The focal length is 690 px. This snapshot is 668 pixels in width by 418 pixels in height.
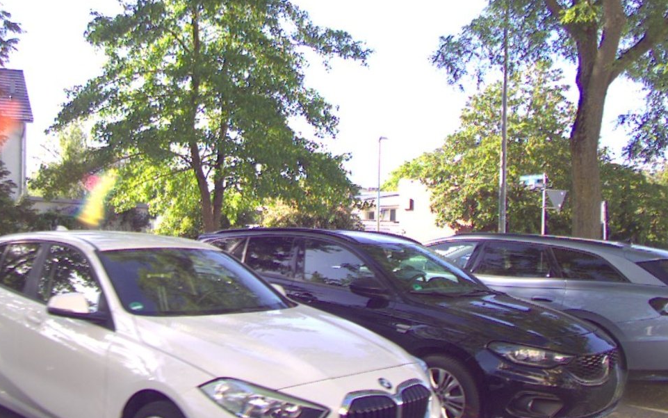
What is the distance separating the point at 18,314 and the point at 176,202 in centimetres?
1728

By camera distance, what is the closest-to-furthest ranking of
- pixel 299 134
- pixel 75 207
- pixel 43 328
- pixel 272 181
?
pixel 43 328 → pixel 272 181 → pixel 299 134 → pixel 75 207

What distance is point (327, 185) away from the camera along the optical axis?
18.5m

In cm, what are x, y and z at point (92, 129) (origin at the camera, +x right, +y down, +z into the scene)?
(-621, -201, 1712)

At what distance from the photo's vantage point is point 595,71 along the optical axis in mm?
13232

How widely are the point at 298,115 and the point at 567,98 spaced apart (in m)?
24.6

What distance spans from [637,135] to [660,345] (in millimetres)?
7418

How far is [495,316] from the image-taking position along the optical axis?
546 cm

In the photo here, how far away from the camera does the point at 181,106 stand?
1698 centimetres

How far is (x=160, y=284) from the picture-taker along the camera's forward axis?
5.14 m

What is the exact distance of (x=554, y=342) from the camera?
17.5 ft

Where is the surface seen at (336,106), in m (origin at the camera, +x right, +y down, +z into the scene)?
(-0.01, -2.96, 21.27)

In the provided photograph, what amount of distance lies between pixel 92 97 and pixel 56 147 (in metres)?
43.7

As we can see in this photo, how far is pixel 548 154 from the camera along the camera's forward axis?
3971 cm

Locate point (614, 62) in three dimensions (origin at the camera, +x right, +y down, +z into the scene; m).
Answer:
(4.52, -2.33, 12.79)

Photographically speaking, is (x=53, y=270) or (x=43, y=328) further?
(x=53, y=270)

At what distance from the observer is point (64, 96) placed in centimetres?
1855

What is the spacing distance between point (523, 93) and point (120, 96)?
2647 cm

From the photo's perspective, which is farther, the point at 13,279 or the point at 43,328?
the point at 13,279

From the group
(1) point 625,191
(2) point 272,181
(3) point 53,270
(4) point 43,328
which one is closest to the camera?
(4) point 43,328

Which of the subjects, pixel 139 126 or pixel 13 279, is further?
pixel 139 126

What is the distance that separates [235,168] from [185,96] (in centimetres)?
223

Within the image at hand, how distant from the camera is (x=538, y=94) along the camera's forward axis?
41763mm
